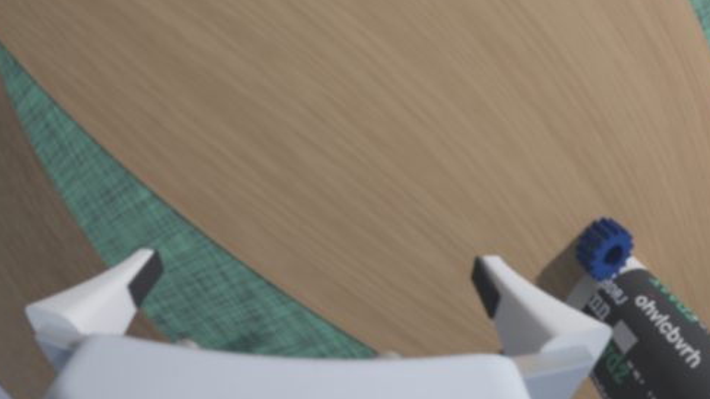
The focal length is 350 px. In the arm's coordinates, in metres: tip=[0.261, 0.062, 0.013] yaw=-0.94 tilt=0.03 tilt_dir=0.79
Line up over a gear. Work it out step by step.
Gear: pixel (599, 243)
Where the gripper would land: (322, 201)
Offset right in the picture: about 0.136 m
Offset up in the picture: about -0.016 m
Picture right, in the arm's axes = (cos(yaw), sin(yaw)) = (cos(-0.94), sin(-0.94)) = (0.590, -0.808)
Picture up, in the arm's axes = (-sin(yaw), cos(yaw)) = (0.808, 0.590)
Move = offset right * picture right + offset up * picture up = 0.136 * (0.590, -0.808) + (-0.016) * (0.808, 0.590) = (0.067, -0.119) m
Target = tip + move = (0.261, 0.062) + (0.067, -0.119) = (0.328, -0.057) m
Length of the move = sqrt(0.067^2 + (-0.119)^2) = 0.137 m
Lined up already (within 0.02 m)? 0.137 >= 0.02, so no
